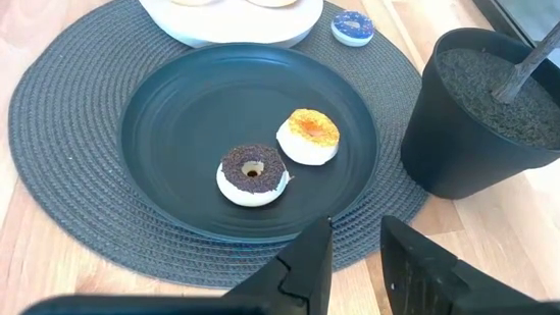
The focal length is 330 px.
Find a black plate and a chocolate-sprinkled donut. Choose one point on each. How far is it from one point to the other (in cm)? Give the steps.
Black plate: at (214, 102), depth ≈ 28.6 cm
Chocolate-sprinkled donut: at (259, 180), depth ≈ 23.6 cm
Offset across the image ≈ 8.4 cm
Depth offset = 28.6 - 23.6 = 5.0 cm
Total distance = √(offset across the image² + depth offset²) = √(8.4² + 5.0²) = 9.8 cm
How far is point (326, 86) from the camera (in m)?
0.310
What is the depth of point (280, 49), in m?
0.308
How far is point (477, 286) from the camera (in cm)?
6.3
